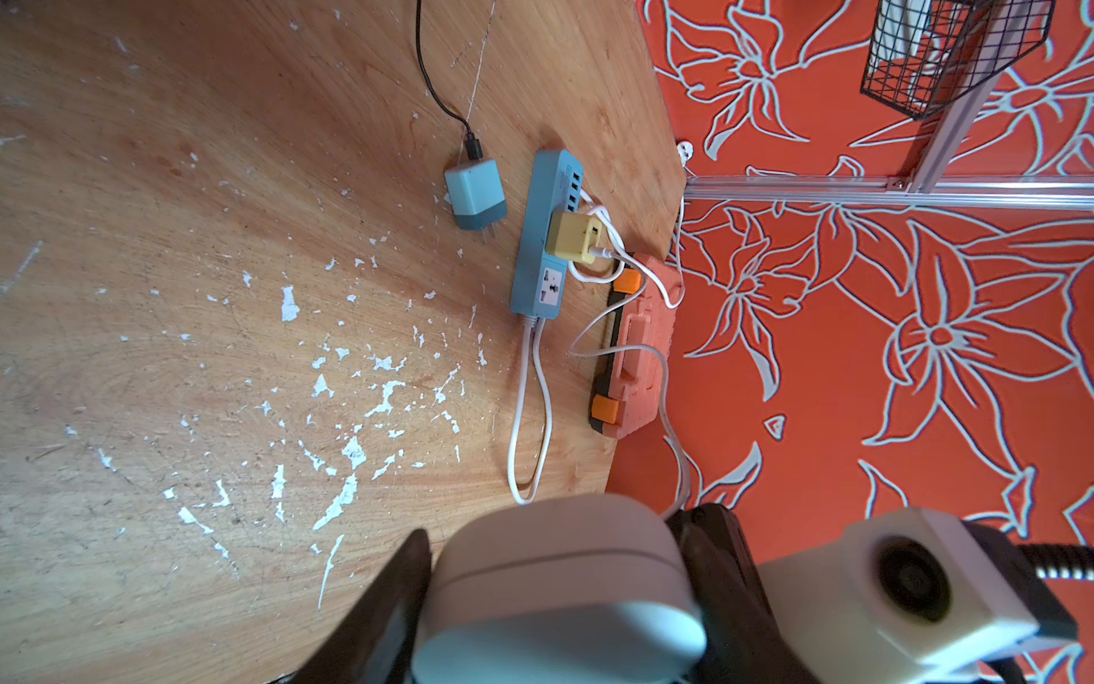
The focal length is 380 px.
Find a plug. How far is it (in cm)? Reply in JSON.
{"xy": [575, 231], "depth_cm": 36.3}
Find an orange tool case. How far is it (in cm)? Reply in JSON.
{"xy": [628, 386], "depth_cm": 58.4}
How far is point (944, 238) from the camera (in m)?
0.67
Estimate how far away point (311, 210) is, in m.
0.23
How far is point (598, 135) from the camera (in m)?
0.49
